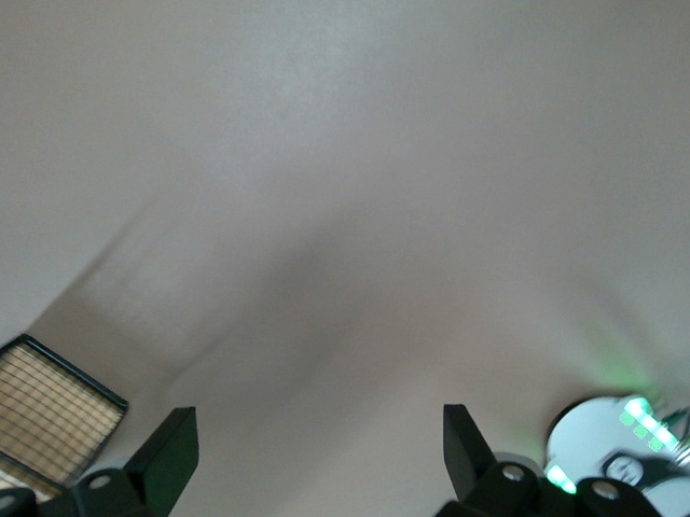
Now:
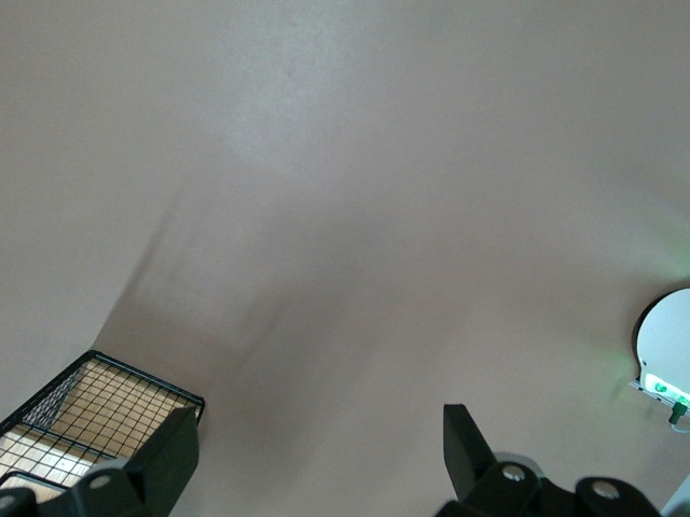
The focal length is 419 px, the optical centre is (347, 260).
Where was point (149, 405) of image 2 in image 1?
[69, 405]
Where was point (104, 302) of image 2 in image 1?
[47, 290]
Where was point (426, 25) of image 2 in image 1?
[427, 102]
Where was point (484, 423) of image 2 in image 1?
[395, 478]
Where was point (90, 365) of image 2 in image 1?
[17, 351]
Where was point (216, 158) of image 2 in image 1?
[192, 179]
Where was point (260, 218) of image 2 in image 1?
[223, 245]
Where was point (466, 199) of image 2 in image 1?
[426, 272]
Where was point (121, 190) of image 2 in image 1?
[89, 187]
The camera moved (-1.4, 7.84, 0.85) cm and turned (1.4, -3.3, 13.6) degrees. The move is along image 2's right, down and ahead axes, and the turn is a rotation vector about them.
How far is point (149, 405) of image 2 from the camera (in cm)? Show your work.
Match in image 1: (69, 405)
Lens distortion: small
Corrected for the turn = (69, 405) rotated by (-1.4, 3.3, -13.6) degrees = (141, 469)
Shift in y = 469 − 405 = 64 px
Pixels from centre = 469 − 260 = 209 px
Depth = (focal length × move down − pixels from centre × move ahead) ÷ shift = (419 × 7.84 − 209 × 0.85) ÷ 64 = (3284.96 − 177.65) ÷ 64 = 3107.31 ÷ 64 = 48.6 cm
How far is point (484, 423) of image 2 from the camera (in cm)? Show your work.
Match in image 1: (395, 478)
Lens distortion: small
Corrected for the turn = (395, 478) rotated by (-1.4, 3.3, -13.6) degrees = (473, 473)
Shift in y = 473 − 423 = 50 px
Pixels from centre = 473 − 260 = 213 px
Depth = (focal length × move down − pixels from centre × move ahead) ÷ shift = (419 × 7.84 − 213 × 0.85) ÷ 50 = (3284.96 − 181.05) ÷ 50 = 3103.91 ÷ 50 = 62.1 cm
